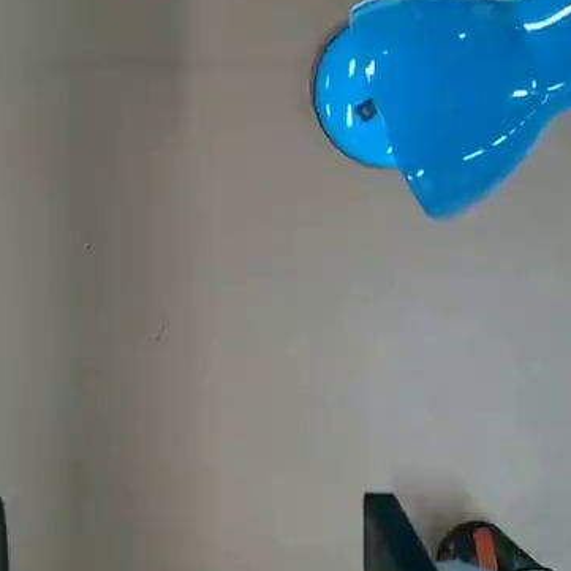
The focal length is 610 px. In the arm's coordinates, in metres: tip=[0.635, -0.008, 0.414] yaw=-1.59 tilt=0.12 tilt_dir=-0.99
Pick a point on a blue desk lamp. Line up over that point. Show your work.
Blue desk lamp: at (440, 83)
Where the gripper would land: (172, 322)
Gap right in the image ≈ 0.107 m
Gap up in the image ≈ 0.132 m
Image right, in the arm's axes = (cos(yaw), sin(yaw)) = (cos(-1.59), sin(-1.59)) = (-0.019, -1.000)
Image up, in the arm's axes = (-sin(yaw), cos(yaw)) = (1.000, -0.019)
Move = gap right · image right + gap up · image up = 0.107 · (-0.019, -1.000) + 0.132 · (1.000, -0.019) = (0.130, -0.110) m
New position = tip + move = (0.635, -0.008) + (0.130, -0.110) = (0.765, -0.118) m
Distance to move = √(0.130² + (-0.110)²) = 0.170 m
Lined up before moving (within 0.02 m)? 0.170 ≥ 0.02, so no
